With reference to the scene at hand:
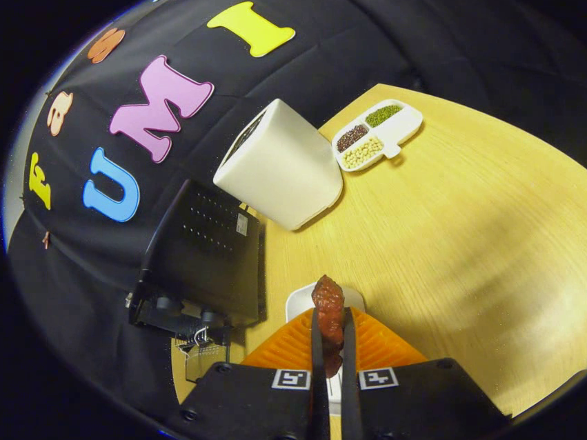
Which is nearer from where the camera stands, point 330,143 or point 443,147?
point 443,147

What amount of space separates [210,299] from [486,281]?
299 mm

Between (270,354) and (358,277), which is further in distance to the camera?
(358,277)

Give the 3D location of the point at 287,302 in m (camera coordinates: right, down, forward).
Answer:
(-0.008, 0.094, 0.213)

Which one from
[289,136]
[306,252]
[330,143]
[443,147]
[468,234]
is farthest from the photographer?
[330,143]

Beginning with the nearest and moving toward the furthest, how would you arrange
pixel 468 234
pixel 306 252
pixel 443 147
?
1. pixel 468 234
2. pixel 443 147
3. pixel 306 252

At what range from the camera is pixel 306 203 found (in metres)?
0.305

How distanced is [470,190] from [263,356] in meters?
0.221

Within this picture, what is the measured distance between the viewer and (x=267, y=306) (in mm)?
318

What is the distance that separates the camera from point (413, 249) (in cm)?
18.8

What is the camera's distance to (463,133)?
0.622ft

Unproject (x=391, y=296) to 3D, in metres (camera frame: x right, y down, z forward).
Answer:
(0.087, 0.081, 0.181)

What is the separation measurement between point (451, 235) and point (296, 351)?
6.49 inches

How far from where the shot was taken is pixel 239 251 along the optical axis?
35.5 centimetres

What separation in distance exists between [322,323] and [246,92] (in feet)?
2.357

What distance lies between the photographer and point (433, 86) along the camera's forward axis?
0.559 m

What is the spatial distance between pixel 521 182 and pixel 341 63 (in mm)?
685

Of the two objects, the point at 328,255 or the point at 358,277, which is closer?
the point at 358,277

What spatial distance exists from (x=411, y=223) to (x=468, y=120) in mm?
175

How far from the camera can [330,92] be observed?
608 millimetres

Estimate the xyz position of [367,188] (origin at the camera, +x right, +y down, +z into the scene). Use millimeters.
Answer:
(95, -47, 281)

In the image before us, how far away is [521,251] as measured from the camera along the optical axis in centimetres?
10.1

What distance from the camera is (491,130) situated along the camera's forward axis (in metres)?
0.158
